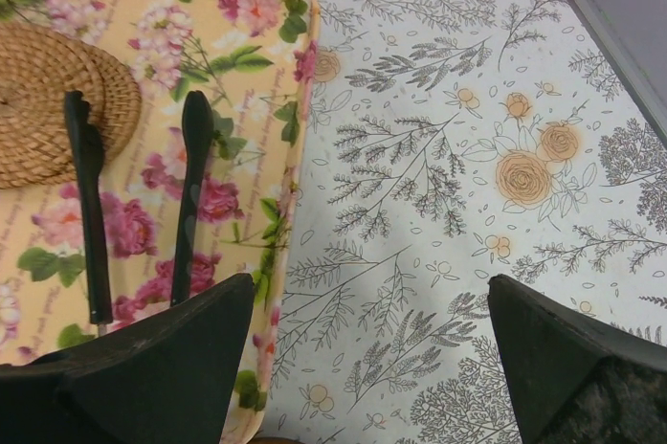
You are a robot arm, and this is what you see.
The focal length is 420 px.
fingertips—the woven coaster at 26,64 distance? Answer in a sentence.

Distance is 0.258 m.

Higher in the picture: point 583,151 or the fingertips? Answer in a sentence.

Point 583,151 is higher in the picture.

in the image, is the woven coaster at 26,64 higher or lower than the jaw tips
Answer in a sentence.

In the image, the woven coaster at 26,64 appears higher than the jaw tips.

